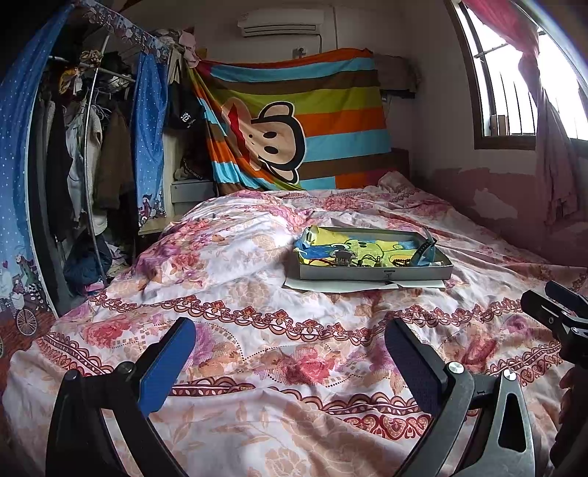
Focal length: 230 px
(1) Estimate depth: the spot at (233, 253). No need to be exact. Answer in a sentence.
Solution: From where the picture was taken, the spot at (233, 253) is about 49 centimetres away.
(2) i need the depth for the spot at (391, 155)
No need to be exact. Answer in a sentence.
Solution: The camera sees the spot at (391, 155) at a depth of 165 centimetres.
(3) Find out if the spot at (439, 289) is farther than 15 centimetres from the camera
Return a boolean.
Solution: True
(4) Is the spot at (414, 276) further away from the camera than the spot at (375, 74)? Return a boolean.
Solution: False
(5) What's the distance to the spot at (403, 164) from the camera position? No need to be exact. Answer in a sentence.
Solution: The spot at (403, 164) lies at roughly 174 centimetres from the camera.
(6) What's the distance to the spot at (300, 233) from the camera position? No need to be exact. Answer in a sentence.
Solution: The distance between the camera and the spot at (300, 233) comes out to 84 centimetres.
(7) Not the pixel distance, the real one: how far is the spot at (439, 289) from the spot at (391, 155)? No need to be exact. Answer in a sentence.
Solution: Measured point to point, the spot at (439, 289) and the spot at (391, 155) are 167 centimetres apart.
